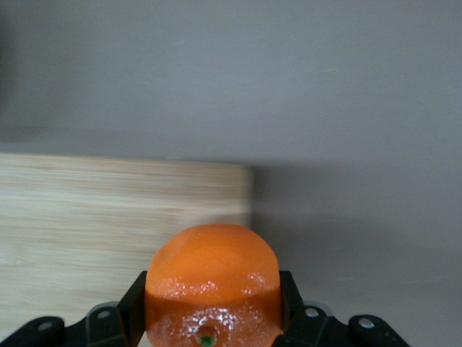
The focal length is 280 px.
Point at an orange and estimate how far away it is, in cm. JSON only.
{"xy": [212, 292], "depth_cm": 12.4}
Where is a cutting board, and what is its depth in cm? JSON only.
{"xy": [85, 222], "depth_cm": 21.6}
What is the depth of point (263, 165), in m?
0.222
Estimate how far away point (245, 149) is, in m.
0.220
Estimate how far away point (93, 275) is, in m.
0.224
